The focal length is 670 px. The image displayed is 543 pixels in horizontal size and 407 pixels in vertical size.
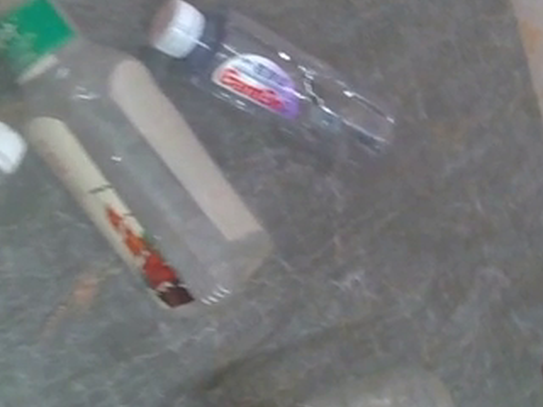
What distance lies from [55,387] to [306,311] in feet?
0.578

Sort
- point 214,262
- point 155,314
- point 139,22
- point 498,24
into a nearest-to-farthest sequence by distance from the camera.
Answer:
point 214,262 < point 155,314 < point 139,22 < point 498,24

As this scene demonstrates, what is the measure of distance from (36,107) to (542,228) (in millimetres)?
536

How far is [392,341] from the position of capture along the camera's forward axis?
0.503m

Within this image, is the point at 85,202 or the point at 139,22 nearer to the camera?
the point at 85,202

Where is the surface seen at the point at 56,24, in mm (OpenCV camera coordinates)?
(-104, -87, 317)

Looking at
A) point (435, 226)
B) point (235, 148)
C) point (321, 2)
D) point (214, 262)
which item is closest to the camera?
point (214, 262)

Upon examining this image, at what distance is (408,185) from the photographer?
55.1cm

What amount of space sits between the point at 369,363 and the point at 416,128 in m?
0.209

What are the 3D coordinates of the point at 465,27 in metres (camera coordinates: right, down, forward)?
(0.196, -0.178, 0.665)

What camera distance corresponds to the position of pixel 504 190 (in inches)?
25.50

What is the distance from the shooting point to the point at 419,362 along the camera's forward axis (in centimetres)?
51.9

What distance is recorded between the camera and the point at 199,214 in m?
0.334

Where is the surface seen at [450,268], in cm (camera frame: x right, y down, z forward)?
(15.0, 5.4, 56.7)

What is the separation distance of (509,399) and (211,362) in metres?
0.313

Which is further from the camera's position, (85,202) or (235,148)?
(235,148)

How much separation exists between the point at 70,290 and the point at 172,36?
0.152m

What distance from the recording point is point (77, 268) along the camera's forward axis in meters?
0.354

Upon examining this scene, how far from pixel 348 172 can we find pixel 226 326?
6.38 inches

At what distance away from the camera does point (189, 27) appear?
378 mm

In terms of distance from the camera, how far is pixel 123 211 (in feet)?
1.052

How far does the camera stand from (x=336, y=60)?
52.3 centimetres

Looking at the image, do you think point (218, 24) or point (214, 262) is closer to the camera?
point (214, 262)
